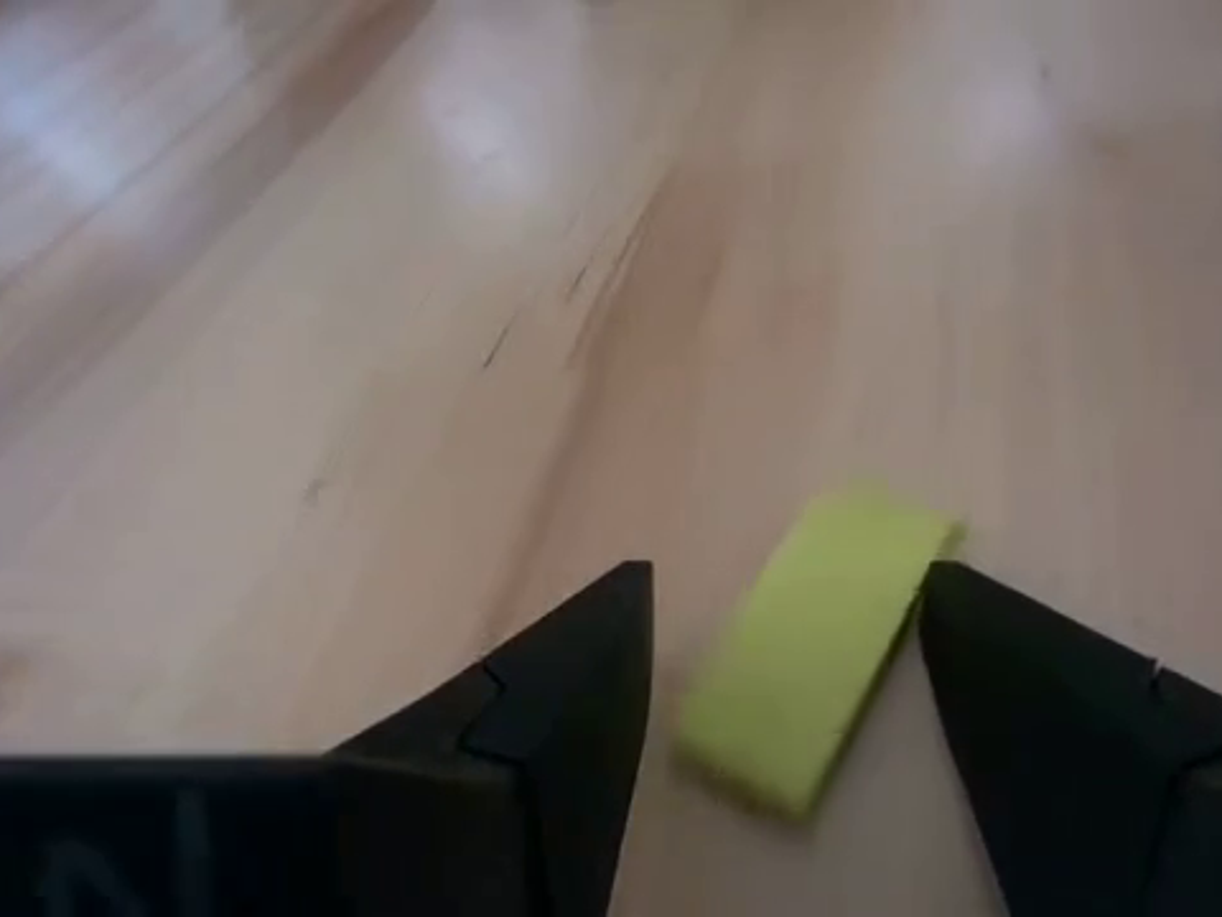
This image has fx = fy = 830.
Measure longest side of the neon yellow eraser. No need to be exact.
47 mm end to end.
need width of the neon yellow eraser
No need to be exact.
21 mm
